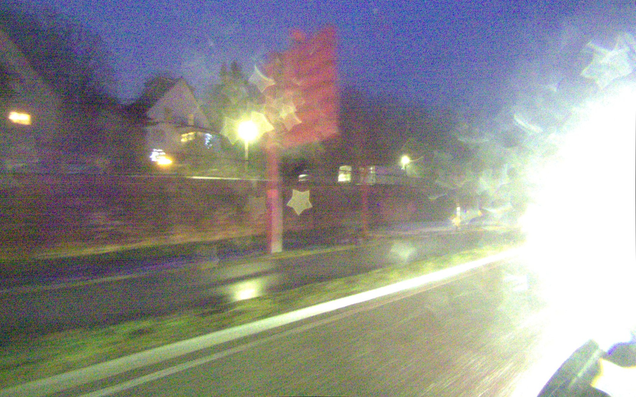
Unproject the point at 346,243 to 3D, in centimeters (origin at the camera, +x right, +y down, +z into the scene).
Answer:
(108, 155, 1069)

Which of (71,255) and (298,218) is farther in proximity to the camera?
(298,218)

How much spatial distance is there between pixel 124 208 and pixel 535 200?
47495 millimetres

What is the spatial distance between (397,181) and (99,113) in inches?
1057

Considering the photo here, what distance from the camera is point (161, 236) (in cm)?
1242

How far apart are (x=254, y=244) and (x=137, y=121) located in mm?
21296

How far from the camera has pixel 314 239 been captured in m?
13.9

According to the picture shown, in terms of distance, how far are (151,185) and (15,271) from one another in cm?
512

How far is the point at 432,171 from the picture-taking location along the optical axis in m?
43.1

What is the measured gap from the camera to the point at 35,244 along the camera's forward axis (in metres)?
9.31

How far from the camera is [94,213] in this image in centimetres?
1065

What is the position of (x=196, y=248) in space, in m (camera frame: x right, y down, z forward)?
(-4.12, 1.82, 11.57)

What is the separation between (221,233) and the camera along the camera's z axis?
14.7 meters

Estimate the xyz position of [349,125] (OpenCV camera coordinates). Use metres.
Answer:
(1.41, -2.57, 12.75)

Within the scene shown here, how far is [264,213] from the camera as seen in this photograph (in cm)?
1710

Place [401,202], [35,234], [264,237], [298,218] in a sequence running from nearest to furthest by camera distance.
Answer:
1. [35,234]
2. [264,237]
3. [298,218]
4. [401,202]

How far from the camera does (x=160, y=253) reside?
404 inches

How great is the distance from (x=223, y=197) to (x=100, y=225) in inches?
207

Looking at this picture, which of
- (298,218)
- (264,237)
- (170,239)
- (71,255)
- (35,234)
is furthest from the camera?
(298,218)

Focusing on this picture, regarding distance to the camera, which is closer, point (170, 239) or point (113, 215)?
point (113, 215)

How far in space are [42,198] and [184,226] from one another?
464 cm

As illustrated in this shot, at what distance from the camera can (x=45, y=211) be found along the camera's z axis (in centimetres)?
962

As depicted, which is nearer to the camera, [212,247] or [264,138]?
[264,138]
